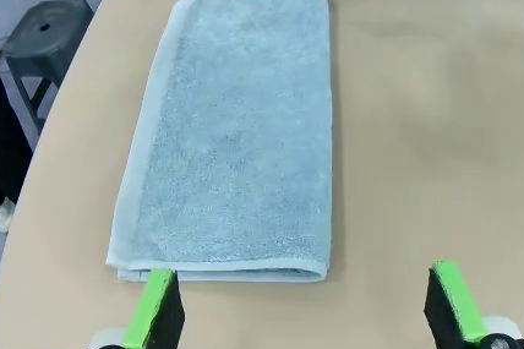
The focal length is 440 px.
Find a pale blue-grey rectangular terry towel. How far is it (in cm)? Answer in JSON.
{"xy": [224, 198], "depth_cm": 35.8}
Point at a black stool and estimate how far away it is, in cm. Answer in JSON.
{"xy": [39, 49], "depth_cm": 112.2}
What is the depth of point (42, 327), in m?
0.294
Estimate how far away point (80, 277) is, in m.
0.319
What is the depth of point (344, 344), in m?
0.296
